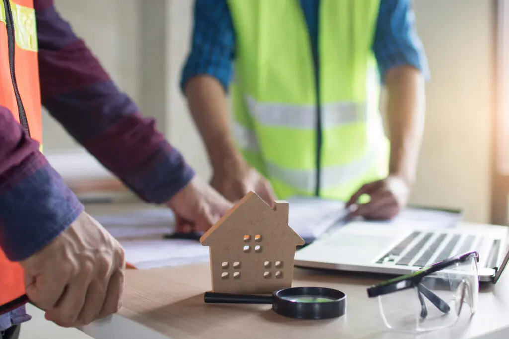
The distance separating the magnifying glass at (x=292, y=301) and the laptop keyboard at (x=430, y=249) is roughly 34 cm.
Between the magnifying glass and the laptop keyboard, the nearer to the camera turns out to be the magnifying glass.
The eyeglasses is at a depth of 102 cm.
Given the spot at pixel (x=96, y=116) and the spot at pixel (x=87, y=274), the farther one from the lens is the spot at pixel (x=96, y=116).
